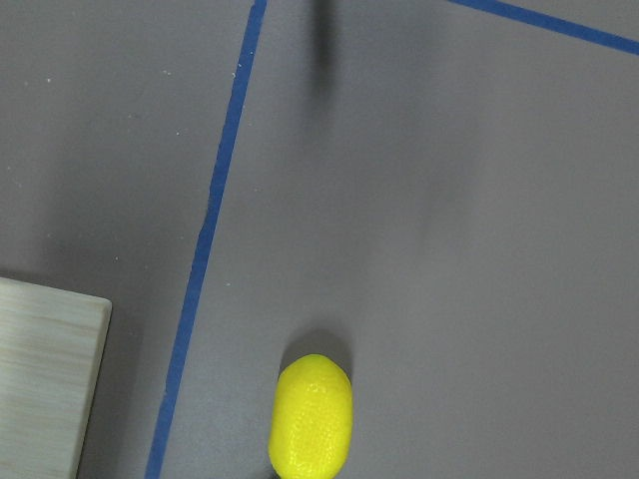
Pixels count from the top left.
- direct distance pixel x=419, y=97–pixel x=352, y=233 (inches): 4
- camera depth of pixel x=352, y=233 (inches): 13
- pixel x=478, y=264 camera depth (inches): 13
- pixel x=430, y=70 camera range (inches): 13
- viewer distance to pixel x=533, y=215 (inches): 13
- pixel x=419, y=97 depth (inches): 13
